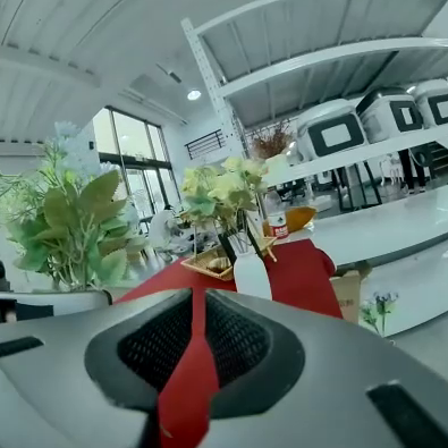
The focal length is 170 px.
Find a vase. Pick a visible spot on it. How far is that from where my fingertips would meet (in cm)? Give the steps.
Where the fingertips would meet: pixel (189, 289), depth ≈ 10.7 cm
Vase: pixel (253, 273), depth ≈ 28.3 cm
Forward = object depth − fingertip depth = 28.3 − 10.7 = 17.6 cm
Right of the fingertips ≈ 10.0 cm
Down from the fingertips ≈ 6.2 cm
Total distance = √(forward² + right² + down²) = √(17.6² + 10.0² + 6.2²) = 21.2 cm
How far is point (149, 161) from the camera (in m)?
5.640
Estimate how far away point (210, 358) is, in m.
0.211
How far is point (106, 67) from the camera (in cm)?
153.8
